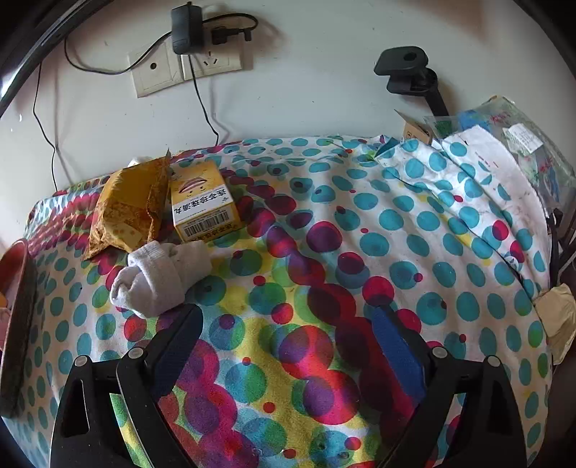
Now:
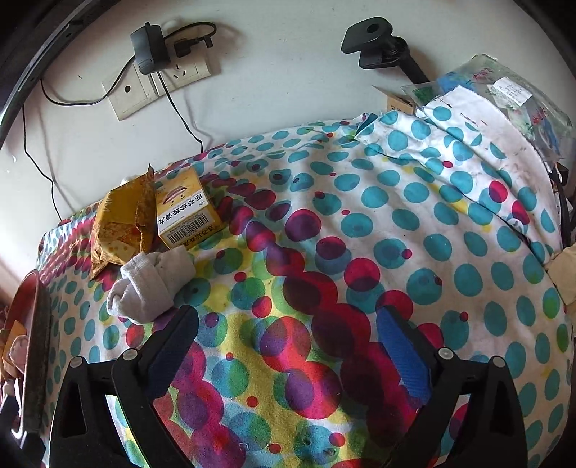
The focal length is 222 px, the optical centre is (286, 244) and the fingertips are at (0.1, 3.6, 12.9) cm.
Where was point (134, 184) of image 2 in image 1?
[148, 166]
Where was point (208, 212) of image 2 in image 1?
[230, 210]
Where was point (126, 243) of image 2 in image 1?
[133, 228]
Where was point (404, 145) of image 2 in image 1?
[419, 173]
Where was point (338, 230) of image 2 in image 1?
[357, 247]
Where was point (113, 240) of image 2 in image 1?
[119, 222]
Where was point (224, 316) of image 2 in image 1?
[242, 319]
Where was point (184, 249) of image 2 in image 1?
[203, 245]
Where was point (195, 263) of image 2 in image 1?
[210, 260]
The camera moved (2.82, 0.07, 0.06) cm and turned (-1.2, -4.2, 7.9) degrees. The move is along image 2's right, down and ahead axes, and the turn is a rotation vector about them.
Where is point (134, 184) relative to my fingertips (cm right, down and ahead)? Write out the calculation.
Same point in image 1: (148, 166)
Lens distortion: too large to triangulate
Estimated depth ≈ 19.2 cm
Right of the camera ≈ -16.5 cm
Down from the camera ≈ -6.6 cm
Offset = (right, down, depth) - fingertips = (-16.5, -6.6, 19.2) - (0.1, 3.6, 12.9) = (-16.6, -10.2, 6.3) cm
Between the fingers? no
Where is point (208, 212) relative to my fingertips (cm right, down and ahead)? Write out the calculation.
Same point in image 1: (230, 210)
Lens distortion: too large to triangulate
Estimated depth ≈ 16.9 cm
Right of the camera ≈ -6.3 cm
Down from the camera ≈ -2.6 cm
Offset = (right, down, depth) - fingertips = (-6.3, -2.6, 16.9) - (0.1, 3.6, 12.9) = (-6.4, -6.2, 4.0) cm
Between the fingers? no
